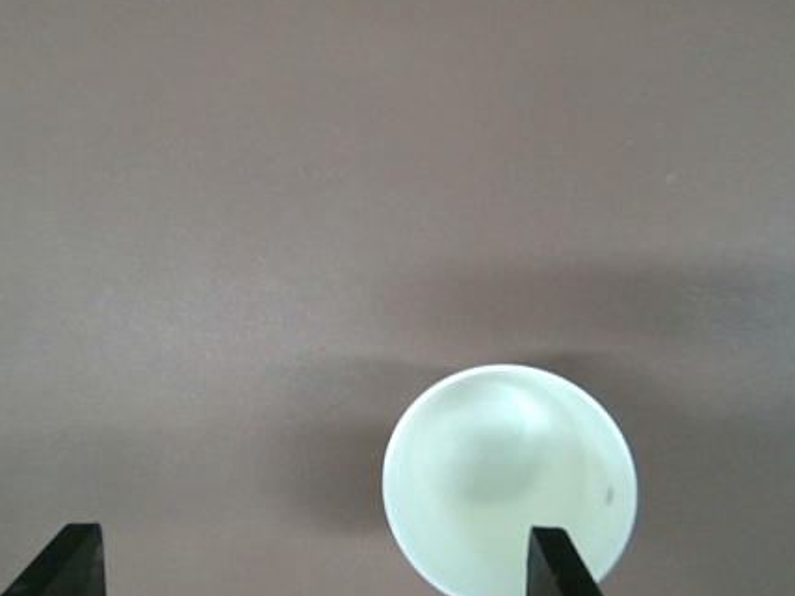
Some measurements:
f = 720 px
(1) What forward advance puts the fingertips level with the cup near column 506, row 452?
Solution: 5.3 inches.
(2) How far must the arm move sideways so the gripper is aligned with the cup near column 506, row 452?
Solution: 2.8 inches right.
